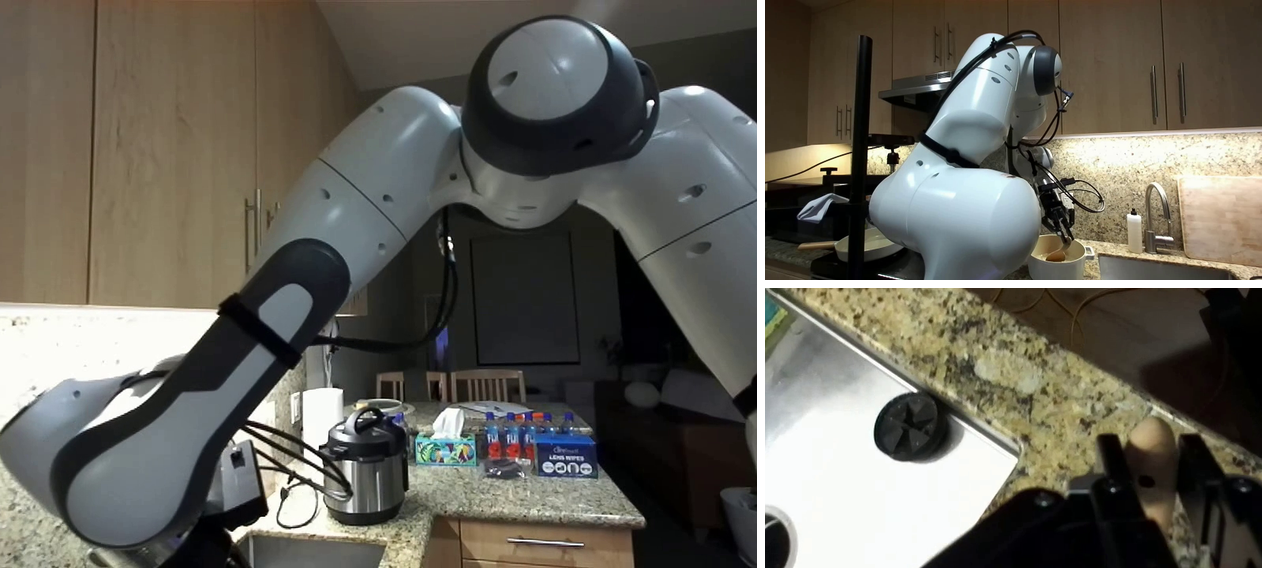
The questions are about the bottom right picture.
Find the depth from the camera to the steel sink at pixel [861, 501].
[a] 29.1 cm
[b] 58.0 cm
b
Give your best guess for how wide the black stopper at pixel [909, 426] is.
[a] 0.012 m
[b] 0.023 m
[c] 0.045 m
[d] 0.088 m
d
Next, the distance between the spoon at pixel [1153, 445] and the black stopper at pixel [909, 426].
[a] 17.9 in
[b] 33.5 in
a
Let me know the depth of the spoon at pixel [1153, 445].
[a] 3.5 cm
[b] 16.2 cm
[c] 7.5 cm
b
